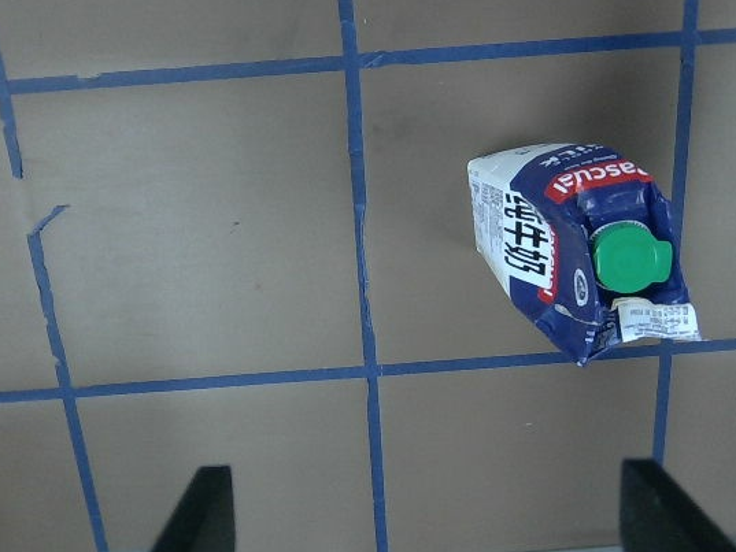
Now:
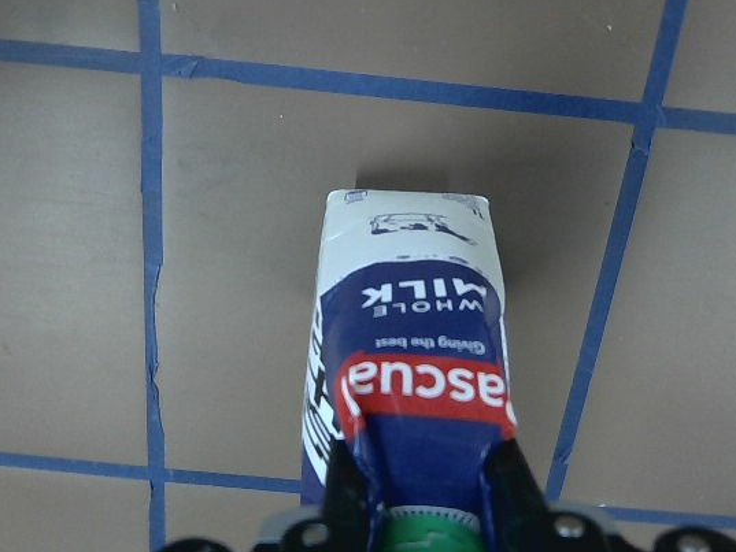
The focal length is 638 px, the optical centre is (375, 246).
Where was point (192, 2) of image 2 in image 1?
[375, 15]
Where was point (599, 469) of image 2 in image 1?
[699, 310]
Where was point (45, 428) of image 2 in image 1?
[287, 347]
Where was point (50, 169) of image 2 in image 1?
[285, 147]
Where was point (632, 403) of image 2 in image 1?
[714, 252]
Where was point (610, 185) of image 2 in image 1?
[671, 92]
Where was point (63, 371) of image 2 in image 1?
[299, 299]
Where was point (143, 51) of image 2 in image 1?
[345, 54]
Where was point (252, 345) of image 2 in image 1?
[434, 255]
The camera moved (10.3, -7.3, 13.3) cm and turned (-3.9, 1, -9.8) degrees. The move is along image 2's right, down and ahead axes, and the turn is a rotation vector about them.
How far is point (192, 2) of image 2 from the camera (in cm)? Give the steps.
Match in image 1: (375, 15)
Lens distortion: small
Without the rotation = (375, 15) rotated by (3.9, -1, 9.8) degrees = (408, -33)
Disparity in x = 408 - 192 = 216 px
Pixels from centre = 408 - 375 = 33 px
Depth = (focal length × move right - pixels from centre × move ahead) / disparity = (638 × 10.3 - 33 × 13.3) / 216 = (6571.4 - 438.9) / 216 = 6132.5 / 216 = 28.4 cm
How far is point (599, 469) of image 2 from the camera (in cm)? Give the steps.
Match in image 1: (699, 310)
Lens distortion: small
Without the rotation = (699, 310) rotated by (3.9, -1, 9.8) degrees = (671, 319)
Disparity in y = 319 - 469 = -150 px
Pixels from centre = 319 - 246 = 73 px
Depth = (focal length × move down - pixels from centre × move ahead) / disparity = (638 × (-7.3) - 73 × 13.3) / (-150) = (-4657.4 - 970.9) / (-150) = -5628.3 / (-150) = 37.5 cm
